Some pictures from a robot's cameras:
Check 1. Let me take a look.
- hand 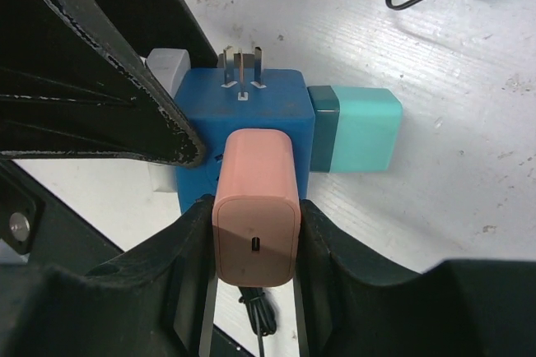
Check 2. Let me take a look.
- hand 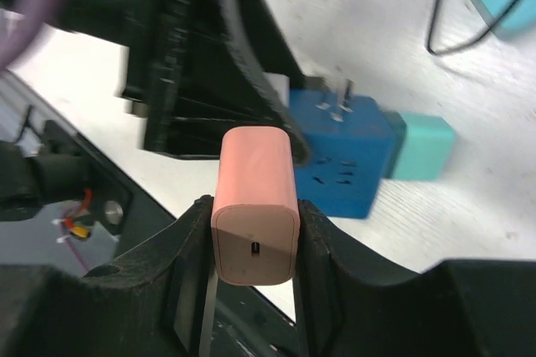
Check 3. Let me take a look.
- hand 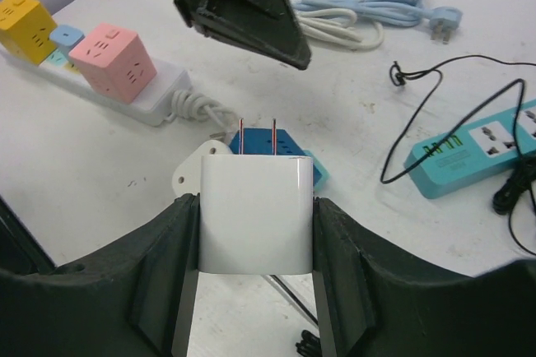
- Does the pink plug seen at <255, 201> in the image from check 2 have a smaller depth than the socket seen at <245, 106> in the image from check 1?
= yes
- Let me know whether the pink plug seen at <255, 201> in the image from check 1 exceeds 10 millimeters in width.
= yes
